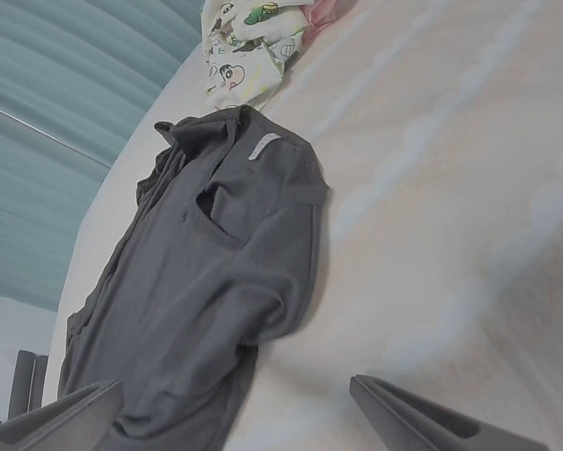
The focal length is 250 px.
d(the surface at column 153, row 234, the surface at column 300, row 403) - 257 millimeters
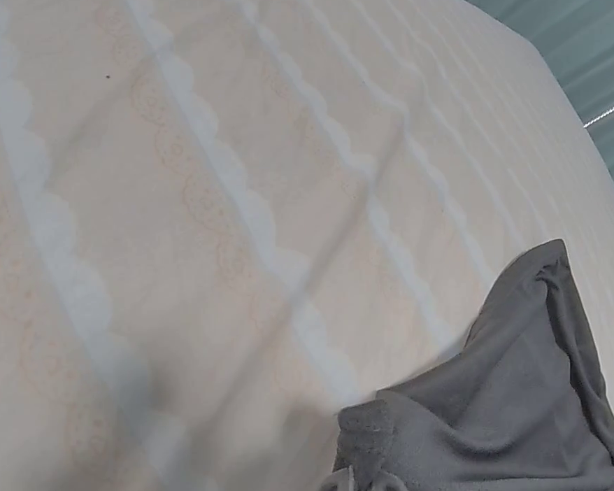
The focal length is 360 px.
d(the surface at column 521, row 101, the surface at column 412, row 185) - 438 millimeters
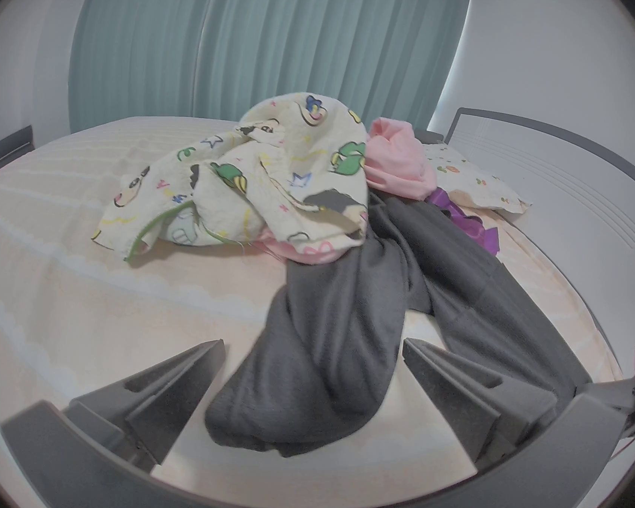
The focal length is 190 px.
d(the surface at column 438, row 167, the surface at column 408, row 259) - 607 millimeters
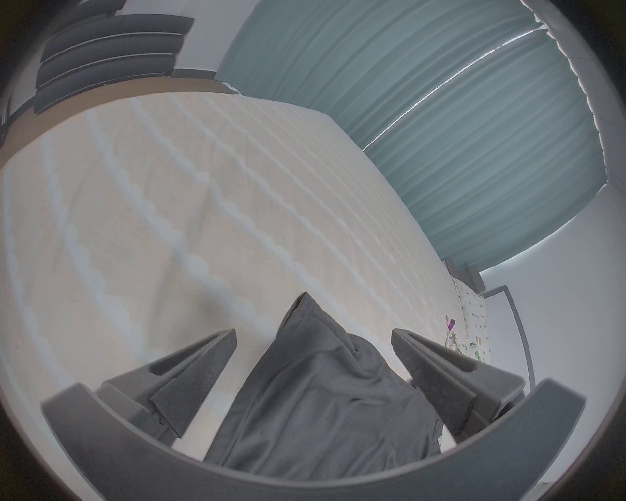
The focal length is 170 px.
d(the surface at column 399, row 200, the surface at column 432, row 315) - 674 millimeters
